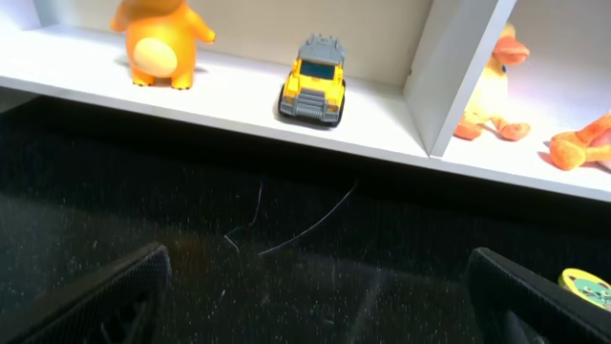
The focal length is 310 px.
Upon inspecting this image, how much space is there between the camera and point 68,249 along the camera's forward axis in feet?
0.85

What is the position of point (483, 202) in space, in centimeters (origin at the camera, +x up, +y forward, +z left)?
(-3.9, 41.2, -24.8)

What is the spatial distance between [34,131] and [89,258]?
0.793 feet

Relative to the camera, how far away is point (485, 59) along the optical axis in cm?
23.7

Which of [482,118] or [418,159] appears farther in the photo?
[482,118]

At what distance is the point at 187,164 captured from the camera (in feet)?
1.25

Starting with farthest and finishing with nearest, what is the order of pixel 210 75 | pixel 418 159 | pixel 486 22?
1. pixel 210 75
2. pixel 418 159
3. pixel 486 22

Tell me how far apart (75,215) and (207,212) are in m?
0.12

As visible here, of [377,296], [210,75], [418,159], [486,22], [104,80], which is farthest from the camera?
[210,75]

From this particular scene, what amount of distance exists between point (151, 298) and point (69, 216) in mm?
263

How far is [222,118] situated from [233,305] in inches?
6.57

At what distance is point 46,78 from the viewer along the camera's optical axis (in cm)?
30.9

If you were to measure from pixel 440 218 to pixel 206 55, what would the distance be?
37.8 centimetres

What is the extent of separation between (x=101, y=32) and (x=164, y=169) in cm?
26.1

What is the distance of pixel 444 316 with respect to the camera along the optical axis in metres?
0.26

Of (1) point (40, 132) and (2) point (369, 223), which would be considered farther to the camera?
(1) point (40, 132)

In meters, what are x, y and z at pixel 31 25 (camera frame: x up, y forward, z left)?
(0.203, 0.422, 0.368)

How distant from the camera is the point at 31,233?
0.877 feet

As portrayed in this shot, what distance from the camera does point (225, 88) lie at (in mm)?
356

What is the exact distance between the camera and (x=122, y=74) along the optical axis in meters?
0.35

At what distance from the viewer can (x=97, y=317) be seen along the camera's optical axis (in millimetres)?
68

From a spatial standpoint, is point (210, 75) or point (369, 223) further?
point (210, 75)

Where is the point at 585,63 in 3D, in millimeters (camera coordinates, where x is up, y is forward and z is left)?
(133, 375, -350)
